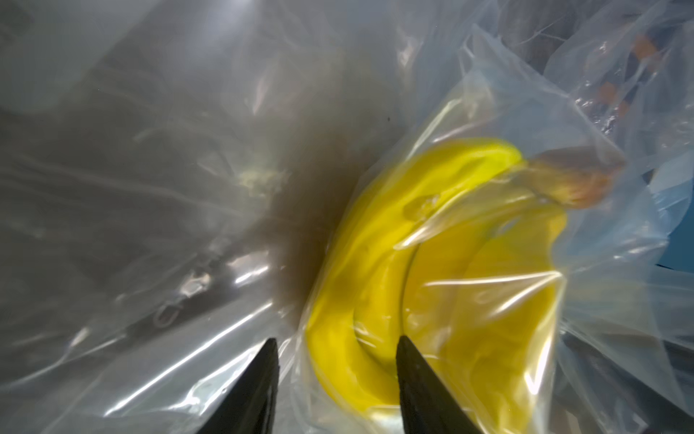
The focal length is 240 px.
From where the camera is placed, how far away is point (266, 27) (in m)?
0.084

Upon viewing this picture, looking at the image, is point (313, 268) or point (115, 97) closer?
point (115, 97)

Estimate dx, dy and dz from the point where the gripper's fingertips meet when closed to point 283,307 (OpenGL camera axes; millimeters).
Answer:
(-29, 4, -32)

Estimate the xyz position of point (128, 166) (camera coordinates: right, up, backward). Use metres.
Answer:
(-0.064, 0.013, -0.073)

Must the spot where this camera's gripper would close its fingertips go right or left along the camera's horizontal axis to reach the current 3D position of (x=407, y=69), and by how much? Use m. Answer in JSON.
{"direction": "right", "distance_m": 0.036}

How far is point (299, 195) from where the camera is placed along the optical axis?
11.3cm

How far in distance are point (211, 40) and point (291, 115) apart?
0.110 ft

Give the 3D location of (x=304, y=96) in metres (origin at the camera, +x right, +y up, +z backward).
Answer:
(-0.014, 0.044, -0.100)

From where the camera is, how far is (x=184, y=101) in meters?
0.077

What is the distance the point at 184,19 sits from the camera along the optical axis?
71mm

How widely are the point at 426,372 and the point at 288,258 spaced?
2.87 inches

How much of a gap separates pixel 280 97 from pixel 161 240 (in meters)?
0.065

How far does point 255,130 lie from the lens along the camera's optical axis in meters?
0.092

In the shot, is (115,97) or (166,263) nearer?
(115,97)

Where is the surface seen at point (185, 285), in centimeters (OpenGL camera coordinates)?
(-5.9, -2.6, -9.4)

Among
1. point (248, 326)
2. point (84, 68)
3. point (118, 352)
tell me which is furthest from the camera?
point (248, 326)

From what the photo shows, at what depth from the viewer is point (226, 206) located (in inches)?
3.72

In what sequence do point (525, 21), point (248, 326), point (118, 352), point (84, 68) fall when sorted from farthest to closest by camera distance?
point (525, 21) → point (248, 326) → point (118, 352) → point (84, 68)

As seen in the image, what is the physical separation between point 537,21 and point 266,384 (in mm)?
293

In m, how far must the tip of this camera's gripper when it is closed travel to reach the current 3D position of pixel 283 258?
0.046

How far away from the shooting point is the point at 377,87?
12.1cm

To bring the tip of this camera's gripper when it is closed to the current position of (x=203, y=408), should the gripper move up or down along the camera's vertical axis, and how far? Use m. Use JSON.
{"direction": "down", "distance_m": 0.037}

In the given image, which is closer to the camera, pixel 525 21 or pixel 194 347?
pixel 194 347

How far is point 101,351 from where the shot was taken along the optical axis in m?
0.083

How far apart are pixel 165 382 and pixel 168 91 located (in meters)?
0.105

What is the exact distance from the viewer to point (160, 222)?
8.3cm

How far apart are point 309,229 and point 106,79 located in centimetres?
8.5
